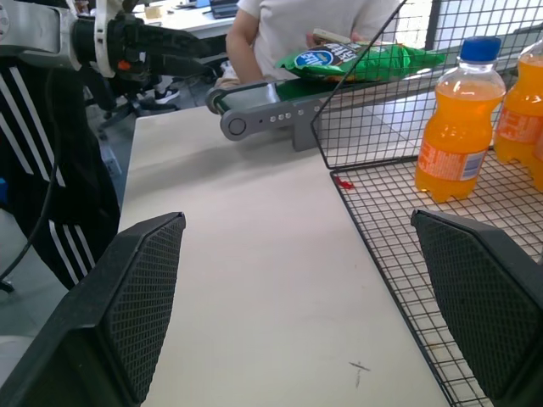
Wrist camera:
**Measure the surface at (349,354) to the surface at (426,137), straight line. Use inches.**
8.8 in

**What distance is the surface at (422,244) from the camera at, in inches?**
3.8 in

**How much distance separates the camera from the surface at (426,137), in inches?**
13.3 in

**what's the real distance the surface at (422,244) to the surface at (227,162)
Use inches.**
15.4 in

